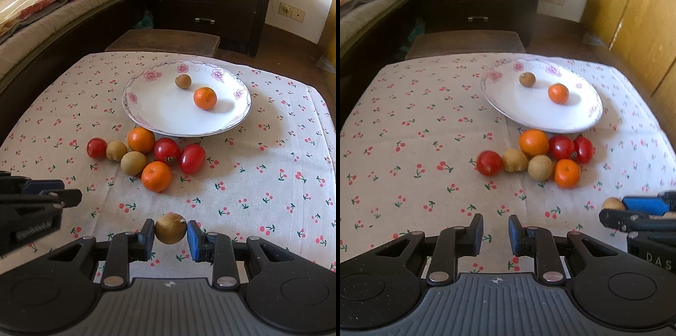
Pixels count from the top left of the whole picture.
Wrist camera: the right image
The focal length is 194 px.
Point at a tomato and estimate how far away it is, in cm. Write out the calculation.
Pixel: (489, 163)
Endpoints: (477, 161), (503, 165)
Apparent size = √((503 − 477)² + (165 − 161)²) = 26 px
Physical size ≈ 2.8 cm
Distance = focal length × physical size / apparent size = 194 × 2.8 / 26 = 20.9 cm
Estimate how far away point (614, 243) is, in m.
0.184
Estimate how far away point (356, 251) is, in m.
0.153
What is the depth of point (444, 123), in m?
0.247
